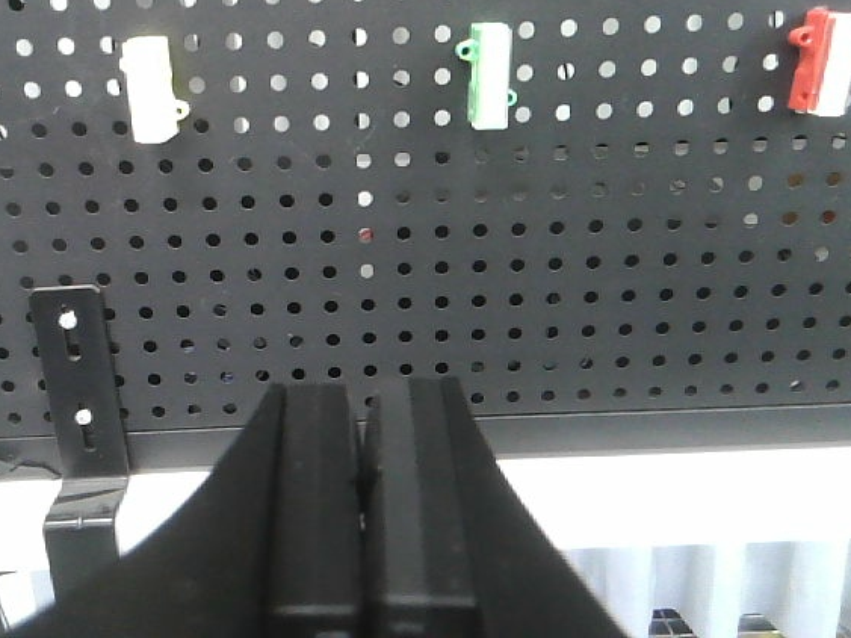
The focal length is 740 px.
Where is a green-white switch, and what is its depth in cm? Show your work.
Pixel: (490, 77)
Edges: (482, 22), (489, 129)
Size in the image = √((489 − 482)² + (129 − 22)²) = 107 px
Real size ≈ 4.0 cm
Distance = focal length × real size / size in the image = 740 × 4.0 / 107 = 27.7 cm
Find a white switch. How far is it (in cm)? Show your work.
Pixel: (153, 89)
Edges: (144, 36), (164, 140)
Size in the image = √((164 − 144)² + (140 − 36)²) = 106 px
Real size ≈ 3.8 cm
Distance = focal length × real size / size in the image = 740 × 3.8 / 106 = 26.5 cm
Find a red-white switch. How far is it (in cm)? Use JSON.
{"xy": [820, 62], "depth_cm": 28.0}
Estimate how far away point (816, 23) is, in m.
0.282
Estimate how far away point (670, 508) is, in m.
0.333
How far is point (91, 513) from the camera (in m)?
0.326
